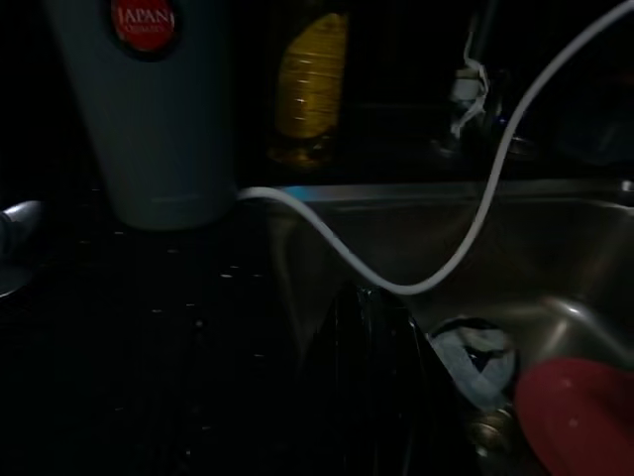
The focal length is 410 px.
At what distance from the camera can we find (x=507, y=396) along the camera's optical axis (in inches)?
18.44

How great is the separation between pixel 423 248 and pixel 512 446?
0.798 feet

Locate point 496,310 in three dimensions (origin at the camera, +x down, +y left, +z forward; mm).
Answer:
(112, -261, 591)

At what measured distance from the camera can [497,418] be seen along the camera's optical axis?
460mm

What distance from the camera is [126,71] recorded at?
0.837 feet

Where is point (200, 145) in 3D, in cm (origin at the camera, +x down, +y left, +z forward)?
(-6.8, 9.1, 30.5)

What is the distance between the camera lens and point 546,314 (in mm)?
598

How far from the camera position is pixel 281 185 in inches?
17.71

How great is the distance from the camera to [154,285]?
27.8cm

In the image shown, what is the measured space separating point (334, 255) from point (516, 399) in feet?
0.92

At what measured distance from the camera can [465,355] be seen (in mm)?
470

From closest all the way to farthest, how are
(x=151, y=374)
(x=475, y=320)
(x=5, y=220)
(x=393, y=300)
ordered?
(x=393, y=300)
(x=151, y=374)
(x=5, y=220)
(x=475, y=320)

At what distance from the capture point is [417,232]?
500 mm

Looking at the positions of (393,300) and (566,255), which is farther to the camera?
(566,255)

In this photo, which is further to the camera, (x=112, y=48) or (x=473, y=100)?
(x=473, y=100)

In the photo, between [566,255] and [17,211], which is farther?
[566,255]

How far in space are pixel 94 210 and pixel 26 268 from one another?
8.9 centimetres

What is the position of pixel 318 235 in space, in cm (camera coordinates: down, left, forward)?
(0.0, 0.2, 43.2)

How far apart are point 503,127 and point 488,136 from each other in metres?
0.07

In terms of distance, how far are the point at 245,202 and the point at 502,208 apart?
32.9 centimetres

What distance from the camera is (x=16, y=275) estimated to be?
0.26 m

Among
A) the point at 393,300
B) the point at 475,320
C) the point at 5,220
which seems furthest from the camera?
the point at 475,320

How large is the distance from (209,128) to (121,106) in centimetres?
6.1
